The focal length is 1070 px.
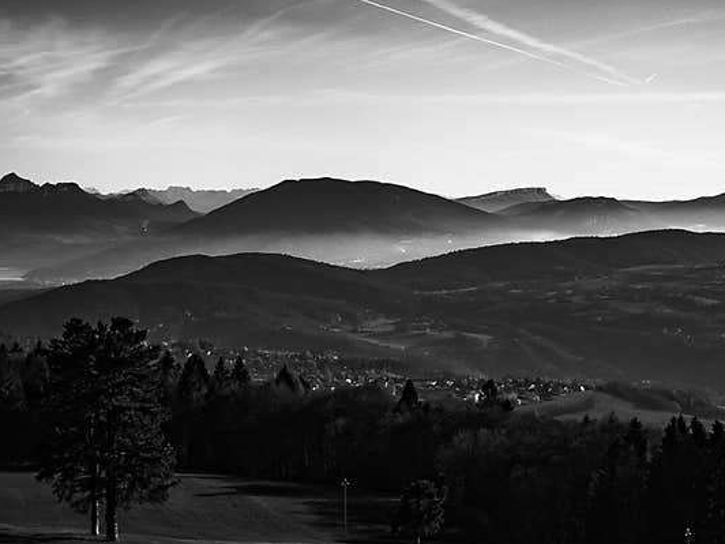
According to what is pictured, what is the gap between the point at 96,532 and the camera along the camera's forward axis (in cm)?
5295

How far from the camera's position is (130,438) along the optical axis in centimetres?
5284

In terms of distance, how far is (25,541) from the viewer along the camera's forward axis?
47.1 m

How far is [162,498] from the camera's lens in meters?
55.3

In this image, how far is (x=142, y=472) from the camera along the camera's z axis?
53.0 meters
